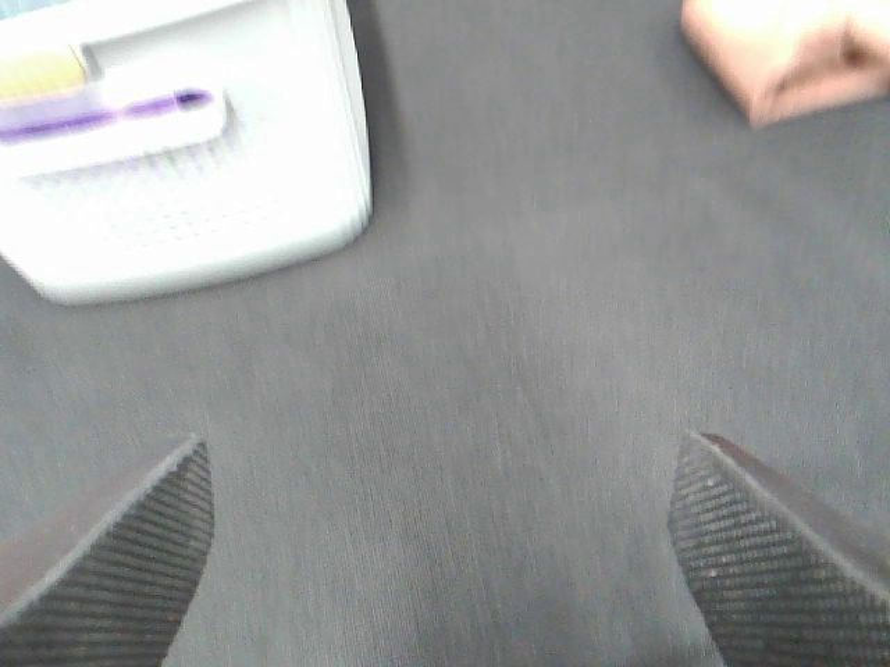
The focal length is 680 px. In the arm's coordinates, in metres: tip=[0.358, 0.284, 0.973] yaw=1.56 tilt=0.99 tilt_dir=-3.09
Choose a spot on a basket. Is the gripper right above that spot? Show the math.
Basket: at (195, 154)
Where the gripper would land: below the image
Error right in the image ≈ -0.137 m
Error up in the image ≈ 0.229 m
Image right, in the arm's axes = (cos(yaw), sin(yaw)) = (cos(1.56), sin(1.56)) = (0.011, 1.000)
Image up, in the arm's axes = (-sin(yaw), cos(yaw)) = (-1.000, 0.011)
Move = error right · image right + error up · image up = -0.137 · (0.011, 1.000) + 0.229 · (-1.000, 0.011) = (-0.231, -0.134) m
Target = tip + move = (0.358, 0.284) + (-0.231, -0.134) = (0.127, 0.150) m
Length of the move = √((-0.231)² + (-0.134)²) = 0.267 m
Lined up (within 0.02 m)? 0.267 ≥ 0.02, so no
